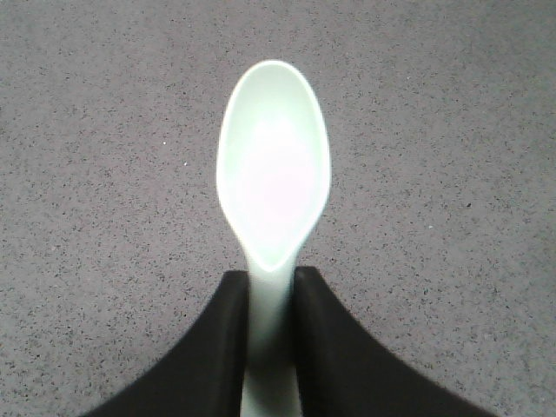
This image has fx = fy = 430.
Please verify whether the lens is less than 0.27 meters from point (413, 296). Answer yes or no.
no
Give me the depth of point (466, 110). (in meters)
roughly 0.522 meters
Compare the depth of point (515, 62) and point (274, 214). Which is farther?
point (515, 62)
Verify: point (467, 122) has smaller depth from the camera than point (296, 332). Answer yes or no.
no
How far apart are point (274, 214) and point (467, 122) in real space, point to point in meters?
roughly 0.464 meters
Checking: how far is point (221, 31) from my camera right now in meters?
roughly 0.578 meters
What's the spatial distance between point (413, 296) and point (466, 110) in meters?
roughly 0.256 meters
